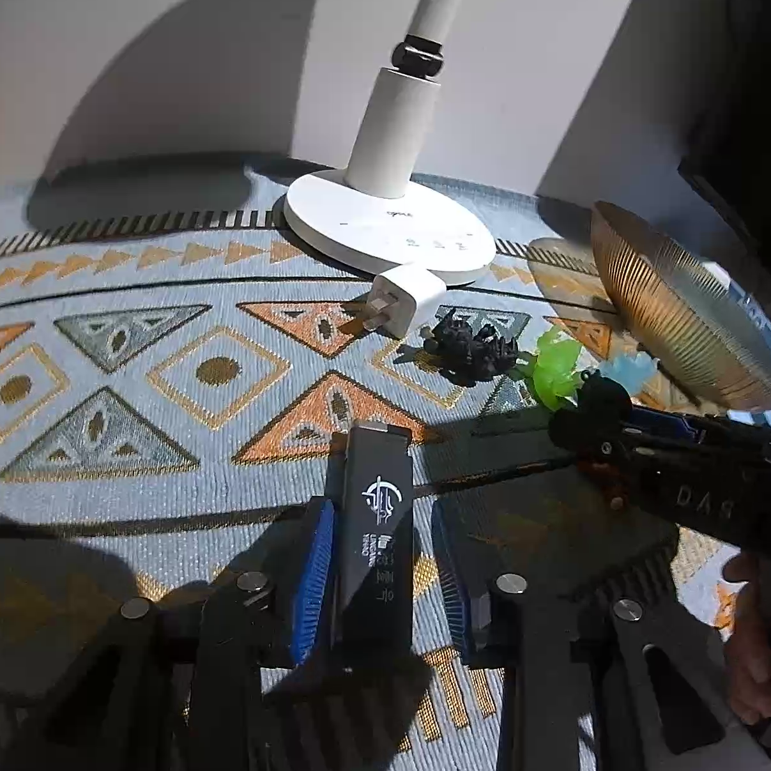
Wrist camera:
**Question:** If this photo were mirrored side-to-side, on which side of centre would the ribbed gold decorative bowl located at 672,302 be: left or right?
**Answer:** left

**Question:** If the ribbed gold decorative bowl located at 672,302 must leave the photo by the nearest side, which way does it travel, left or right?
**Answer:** right

